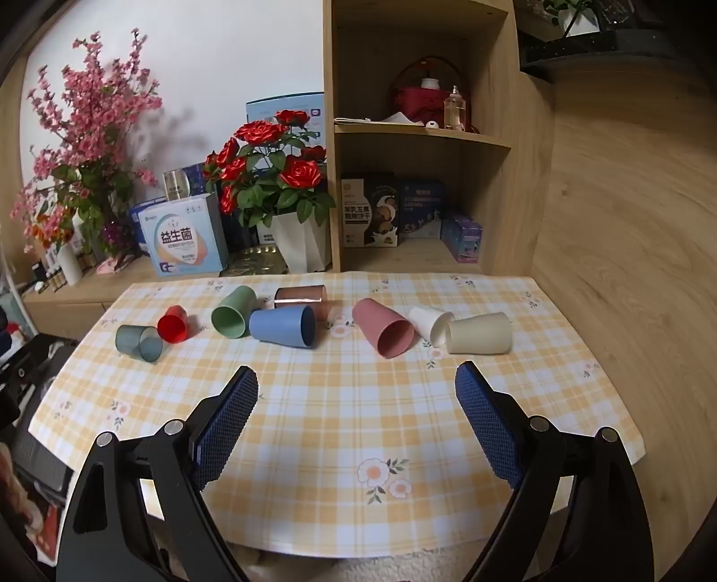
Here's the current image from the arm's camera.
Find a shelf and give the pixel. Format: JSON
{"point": [421, 130]}
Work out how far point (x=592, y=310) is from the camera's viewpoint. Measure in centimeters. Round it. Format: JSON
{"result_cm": 42}
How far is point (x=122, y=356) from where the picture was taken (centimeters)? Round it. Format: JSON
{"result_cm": 43}
